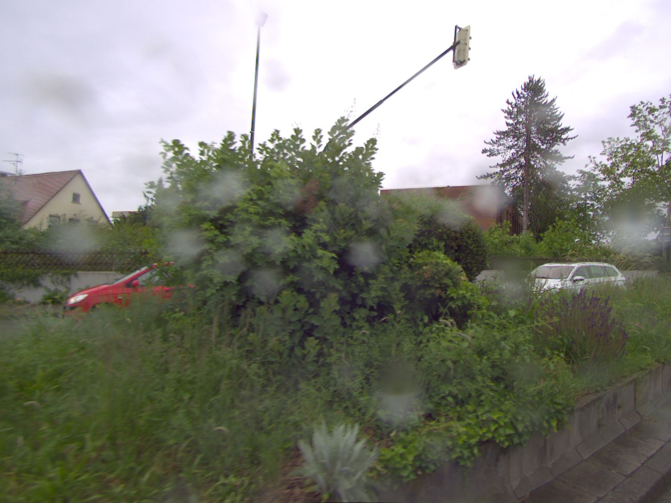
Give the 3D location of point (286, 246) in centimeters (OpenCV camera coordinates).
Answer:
(-38, -4, 322)

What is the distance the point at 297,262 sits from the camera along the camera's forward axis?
10.5ft

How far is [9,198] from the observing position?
16.5 meters

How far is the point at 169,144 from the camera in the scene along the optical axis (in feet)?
11.5

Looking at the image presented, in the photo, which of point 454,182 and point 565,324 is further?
point 454,182

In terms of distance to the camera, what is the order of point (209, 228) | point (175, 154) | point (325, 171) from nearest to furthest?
1. point (209, 228)
2. point (175, 154)
3. point (325, 171)

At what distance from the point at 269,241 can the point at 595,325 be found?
111 inches

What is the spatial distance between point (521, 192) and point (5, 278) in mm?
38420

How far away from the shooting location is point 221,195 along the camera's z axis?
11.5 ft

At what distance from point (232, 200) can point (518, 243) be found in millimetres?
25529

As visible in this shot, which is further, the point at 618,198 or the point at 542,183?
the point at 618,198

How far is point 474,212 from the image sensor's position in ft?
138

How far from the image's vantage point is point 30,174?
4609 cm

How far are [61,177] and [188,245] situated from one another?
47.4 meters

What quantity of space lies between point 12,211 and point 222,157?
17839 millimetres

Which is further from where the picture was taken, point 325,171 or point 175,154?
point 325,171

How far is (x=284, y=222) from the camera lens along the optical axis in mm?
3525

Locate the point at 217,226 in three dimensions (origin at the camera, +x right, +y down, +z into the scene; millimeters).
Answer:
(-969, -193, 3437)

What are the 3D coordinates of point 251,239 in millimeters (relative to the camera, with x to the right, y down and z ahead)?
(-620, -80, 3086)

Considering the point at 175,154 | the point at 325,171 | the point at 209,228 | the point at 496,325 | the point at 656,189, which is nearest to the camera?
the point at 209,228

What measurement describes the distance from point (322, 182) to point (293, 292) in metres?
0.93

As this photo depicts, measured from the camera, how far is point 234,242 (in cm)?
312

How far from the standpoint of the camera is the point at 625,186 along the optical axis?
139 feet
